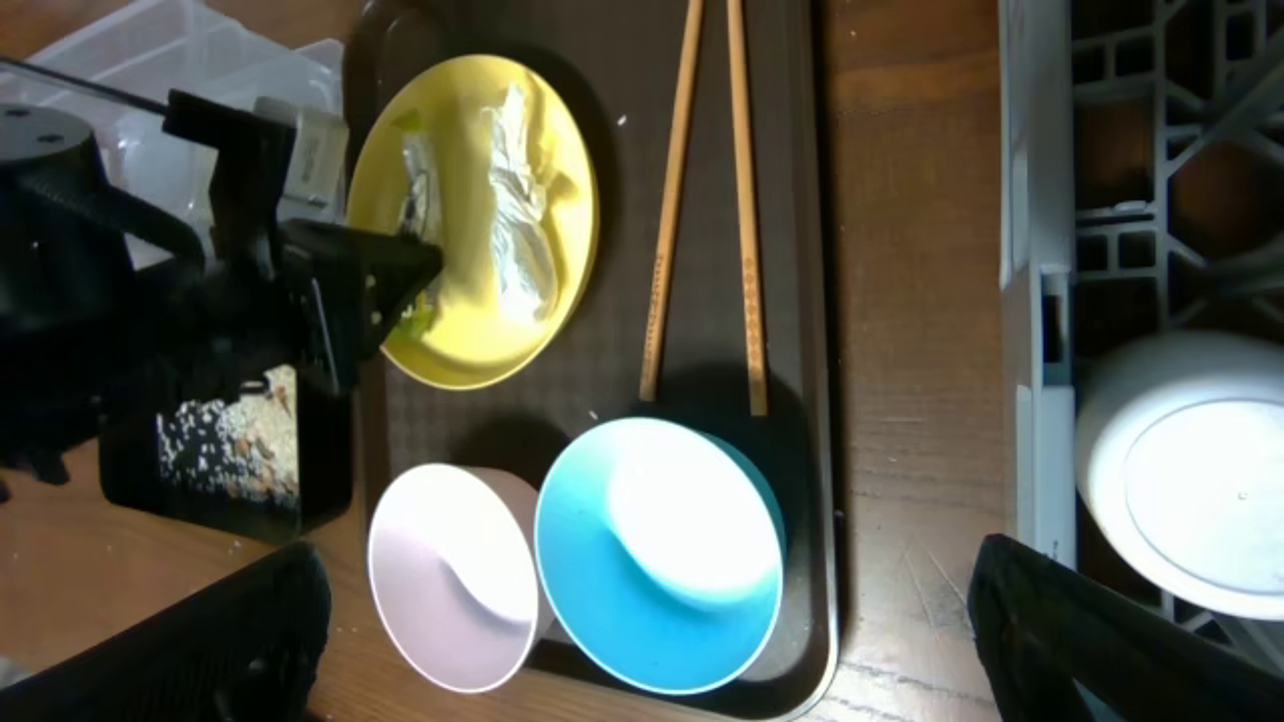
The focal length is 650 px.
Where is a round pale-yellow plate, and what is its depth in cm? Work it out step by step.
Position in the image: (474, 347)
Edge pixels: (436, 67), (517, 370)
Size in pixels = √((517 − 436)² + (370 − 67)²) = 314 px
Real size ≈ 17.9 cm
Distance = focal length × real size ÷ size in pixels = 650 × 17.9 ÷ 314 = 37.1 cm
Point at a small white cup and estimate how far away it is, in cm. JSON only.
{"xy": [462, 604], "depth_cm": 38.7}
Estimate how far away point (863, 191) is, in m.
0.280
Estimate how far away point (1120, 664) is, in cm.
6.7
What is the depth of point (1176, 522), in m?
0.151
